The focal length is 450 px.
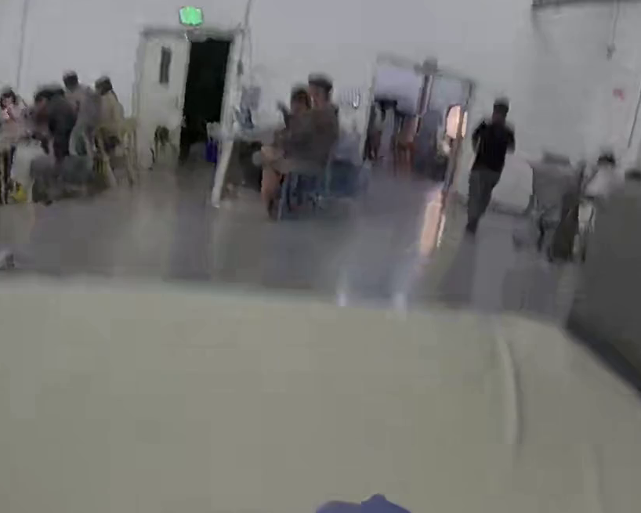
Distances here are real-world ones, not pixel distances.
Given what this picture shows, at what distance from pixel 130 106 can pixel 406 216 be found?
4.297 metres

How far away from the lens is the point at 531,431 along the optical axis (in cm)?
73.9

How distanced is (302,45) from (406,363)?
632.4 centimetres

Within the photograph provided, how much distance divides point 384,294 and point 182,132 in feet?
16.398

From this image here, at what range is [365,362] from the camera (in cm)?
92.0

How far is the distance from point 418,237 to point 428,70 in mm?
3545

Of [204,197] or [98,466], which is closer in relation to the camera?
[98,466]

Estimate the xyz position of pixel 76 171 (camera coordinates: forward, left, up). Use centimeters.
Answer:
(404.4, 240.8, 92.2)

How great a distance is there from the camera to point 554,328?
1284mm

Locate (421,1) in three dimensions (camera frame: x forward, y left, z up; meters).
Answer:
(6.225, -1.445, 4.028)

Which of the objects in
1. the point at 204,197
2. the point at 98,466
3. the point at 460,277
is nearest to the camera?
the point at 98,466

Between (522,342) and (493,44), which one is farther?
(493,44)

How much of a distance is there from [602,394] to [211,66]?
261.41 inches

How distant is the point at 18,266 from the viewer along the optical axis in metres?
2.421

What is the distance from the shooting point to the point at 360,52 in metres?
6.400

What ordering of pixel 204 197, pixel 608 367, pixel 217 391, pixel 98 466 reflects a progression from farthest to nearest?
pixel 204 197, pixel 608 367, pixel 217 391, pixel 98 466

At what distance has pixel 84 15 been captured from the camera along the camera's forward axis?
18.330 ft

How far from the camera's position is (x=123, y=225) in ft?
11.299

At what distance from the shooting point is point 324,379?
2.749 feet

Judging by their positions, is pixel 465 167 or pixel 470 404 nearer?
pixel 470 404

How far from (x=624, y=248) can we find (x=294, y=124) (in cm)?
330.1

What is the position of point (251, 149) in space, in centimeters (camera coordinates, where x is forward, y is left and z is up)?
(414.9, 65.3, 101.2)

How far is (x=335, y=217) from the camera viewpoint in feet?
15.629
